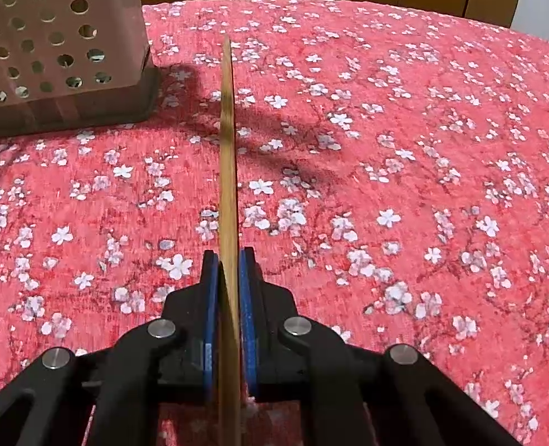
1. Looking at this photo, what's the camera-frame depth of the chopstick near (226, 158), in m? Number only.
0.157
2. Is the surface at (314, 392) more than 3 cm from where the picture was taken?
yep
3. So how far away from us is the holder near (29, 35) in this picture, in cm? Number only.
11.9
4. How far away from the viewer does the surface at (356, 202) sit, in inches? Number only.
6.0
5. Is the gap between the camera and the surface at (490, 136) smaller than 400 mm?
yep
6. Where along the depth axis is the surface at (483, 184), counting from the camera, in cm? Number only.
16.3
